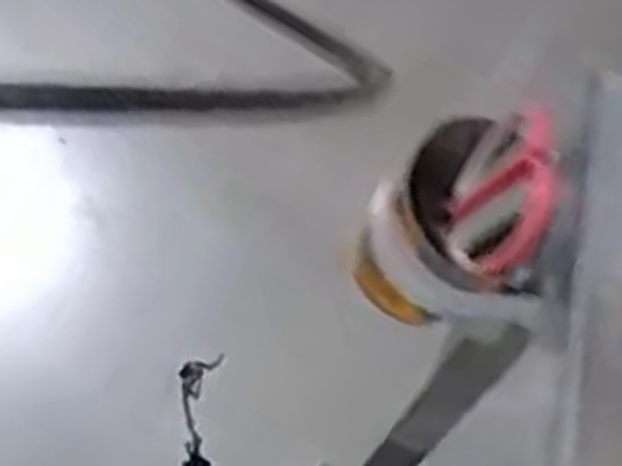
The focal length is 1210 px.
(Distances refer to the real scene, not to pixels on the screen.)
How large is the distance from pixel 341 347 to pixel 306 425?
0.094m

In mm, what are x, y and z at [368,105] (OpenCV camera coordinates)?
(58, -132, 1291)

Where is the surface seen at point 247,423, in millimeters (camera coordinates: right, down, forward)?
(-72, 214, 1361)

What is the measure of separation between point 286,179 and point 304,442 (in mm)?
290

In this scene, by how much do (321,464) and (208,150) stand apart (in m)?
0.375

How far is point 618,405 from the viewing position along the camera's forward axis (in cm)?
52.1

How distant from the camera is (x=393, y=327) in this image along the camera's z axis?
4.323 ft

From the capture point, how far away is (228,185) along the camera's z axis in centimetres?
139.1

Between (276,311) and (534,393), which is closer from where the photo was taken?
(534,393)

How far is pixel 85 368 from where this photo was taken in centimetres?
140.2

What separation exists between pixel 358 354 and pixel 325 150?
0.731ft

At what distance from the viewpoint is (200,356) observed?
54.65 inches

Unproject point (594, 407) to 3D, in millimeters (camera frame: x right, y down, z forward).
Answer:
(116, 73, 526)

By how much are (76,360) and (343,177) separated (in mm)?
378

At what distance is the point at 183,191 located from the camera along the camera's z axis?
4.606 feet

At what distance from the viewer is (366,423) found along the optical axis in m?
1.328

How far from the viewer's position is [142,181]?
1414mm

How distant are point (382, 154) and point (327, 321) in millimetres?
191

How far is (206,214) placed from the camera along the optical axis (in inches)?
55.02

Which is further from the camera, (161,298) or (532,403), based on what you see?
(161,298)

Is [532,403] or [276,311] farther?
[276,311]
